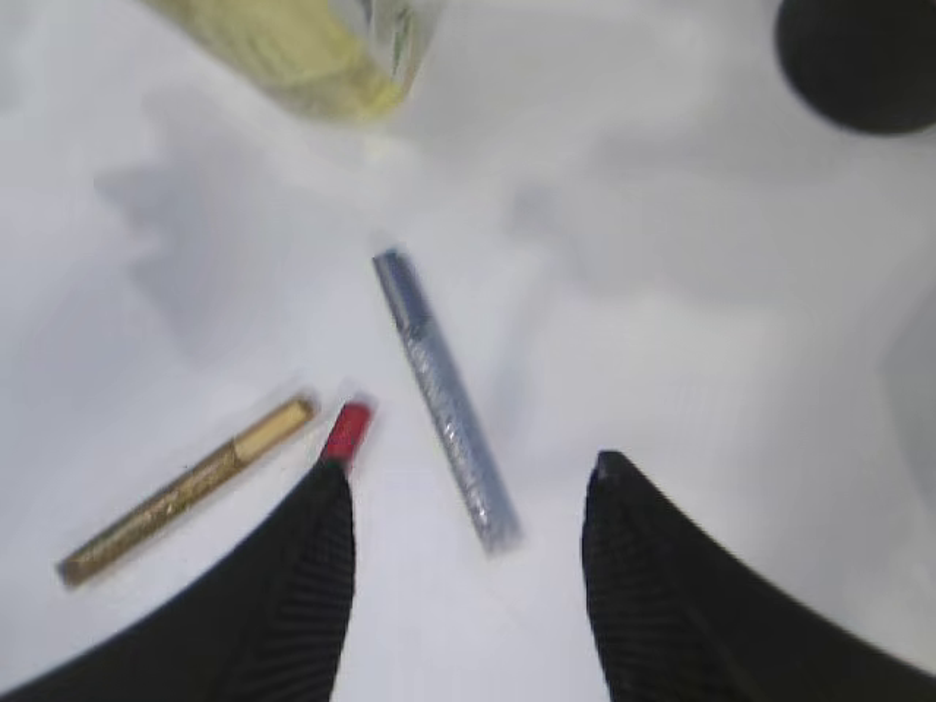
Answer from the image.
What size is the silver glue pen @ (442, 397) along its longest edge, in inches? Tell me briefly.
Tip to tip, the silver glue pen @ (442, 397) measures about 5.1 inches.
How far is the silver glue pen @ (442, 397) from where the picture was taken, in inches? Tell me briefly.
The z-distance from the camera to the silver glue pen @ (442, 397) is 11.2 inches.
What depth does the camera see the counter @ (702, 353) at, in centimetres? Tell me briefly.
The camera sees the counter @ (702, 353) at a depth of 28.3 centimetres.
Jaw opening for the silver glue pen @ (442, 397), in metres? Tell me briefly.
The true width of the silver glue pen @ (442, 397) is 0.017 metres.
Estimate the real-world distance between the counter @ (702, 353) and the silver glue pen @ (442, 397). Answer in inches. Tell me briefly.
The counter @ (702, 353) and the silver glue pen @ (442, 397) are 4.1 inches apart.
